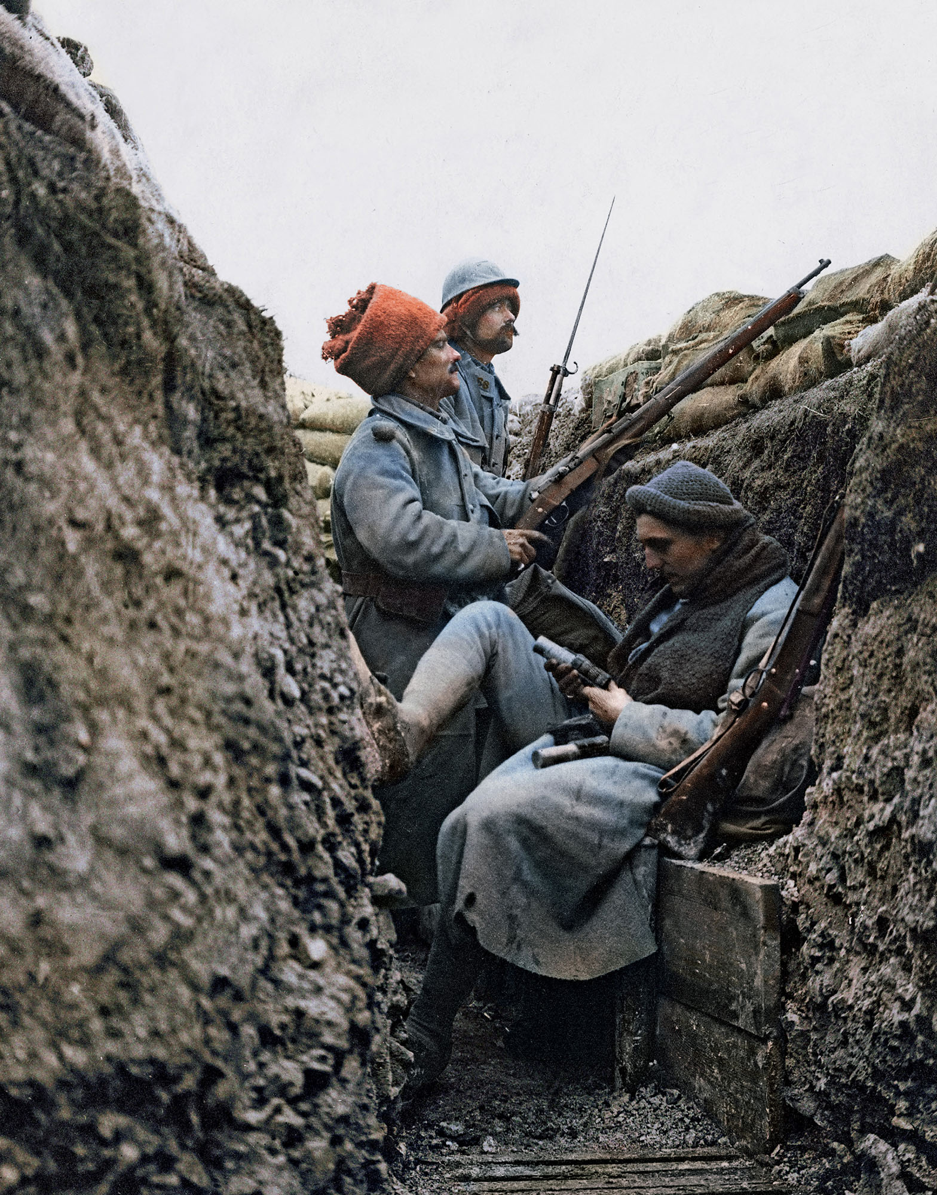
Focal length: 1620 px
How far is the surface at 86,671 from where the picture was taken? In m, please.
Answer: approx. 2.12 meters
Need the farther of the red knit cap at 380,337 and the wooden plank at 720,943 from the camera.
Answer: the red knit cap
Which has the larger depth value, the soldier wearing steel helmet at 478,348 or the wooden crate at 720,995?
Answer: the soldier wearing steel helmet
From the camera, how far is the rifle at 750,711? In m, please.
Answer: approx. 3.31 meters
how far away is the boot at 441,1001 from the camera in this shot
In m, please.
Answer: approx. 3.34 meters
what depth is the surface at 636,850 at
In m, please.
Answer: approx. 3.40 meters
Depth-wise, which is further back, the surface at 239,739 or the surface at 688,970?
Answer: the surface at 688,970
